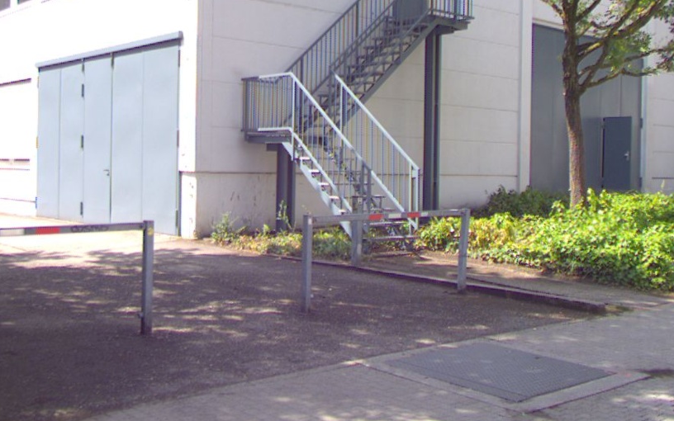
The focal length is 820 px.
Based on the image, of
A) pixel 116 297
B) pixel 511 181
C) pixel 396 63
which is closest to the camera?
pixel 116 297

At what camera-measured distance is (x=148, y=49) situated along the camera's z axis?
14556 mm

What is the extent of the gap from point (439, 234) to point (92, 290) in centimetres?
621

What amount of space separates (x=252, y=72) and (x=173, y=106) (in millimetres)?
1504

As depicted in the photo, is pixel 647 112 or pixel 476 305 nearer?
pixel 476 305

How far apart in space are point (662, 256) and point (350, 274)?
12.2 ft

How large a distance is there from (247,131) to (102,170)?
360 cm

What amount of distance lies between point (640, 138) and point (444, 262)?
15269mm

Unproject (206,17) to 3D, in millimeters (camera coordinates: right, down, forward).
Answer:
(-2218, -3144, 13630)

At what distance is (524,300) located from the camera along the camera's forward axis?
9237 millimetres

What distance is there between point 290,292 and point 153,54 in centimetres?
717

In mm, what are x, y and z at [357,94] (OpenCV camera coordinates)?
(308, -1845, 13689)

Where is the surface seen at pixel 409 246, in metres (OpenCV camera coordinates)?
(1.05, 0.51, 12.81)

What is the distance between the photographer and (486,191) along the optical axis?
19.8 metres

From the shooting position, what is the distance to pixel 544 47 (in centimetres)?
2127

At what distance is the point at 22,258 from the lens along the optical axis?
10693 millimetres

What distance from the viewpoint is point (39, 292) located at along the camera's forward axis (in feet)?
26.1

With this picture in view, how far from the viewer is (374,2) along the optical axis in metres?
16.5

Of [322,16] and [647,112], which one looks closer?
[322,16]

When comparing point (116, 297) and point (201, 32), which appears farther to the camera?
point (201, 32)

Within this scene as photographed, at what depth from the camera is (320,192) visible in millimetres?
15767

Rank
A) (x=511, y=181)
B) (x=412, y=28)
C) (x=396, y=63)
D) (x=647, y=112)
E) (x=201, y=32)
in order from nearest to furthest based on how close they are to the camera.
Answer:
(x=201, y=32), (x=396, y=63), (x=412, y=28), (x=511, y=181), (x=647, y=112)

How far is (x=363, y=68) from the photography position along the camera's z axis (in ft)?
53.7
